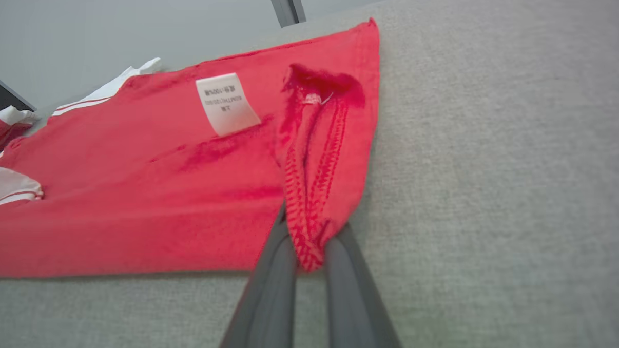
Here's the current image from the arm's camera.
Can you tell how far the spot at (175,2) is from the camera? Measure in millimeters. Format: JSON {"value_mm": 568}
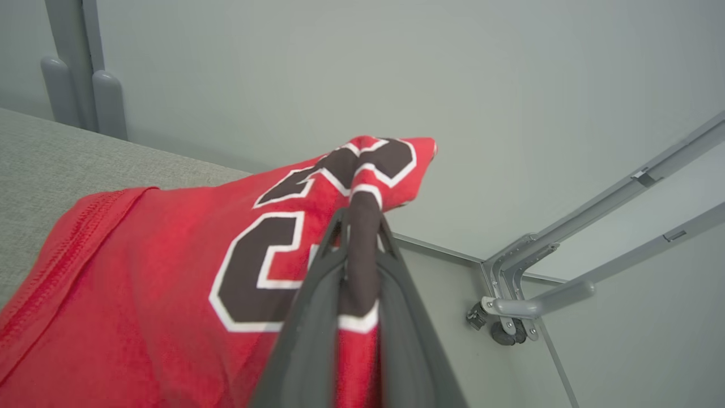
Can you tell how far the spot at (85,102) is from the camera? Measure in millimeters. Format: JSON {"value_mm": 421}
